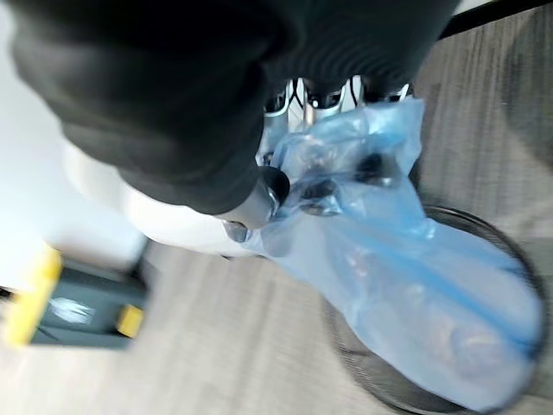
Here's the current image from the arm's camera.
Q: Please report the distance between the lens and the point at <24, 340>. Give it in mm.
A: It's 955 mm away.
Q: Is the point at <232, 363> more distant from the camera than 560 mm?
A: Yes
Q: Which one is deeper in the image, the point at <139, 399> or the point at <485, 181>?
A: Looks like the point at <139, 399>.
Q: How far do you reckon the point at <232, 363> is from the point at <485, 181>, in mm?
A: approx 706 mm
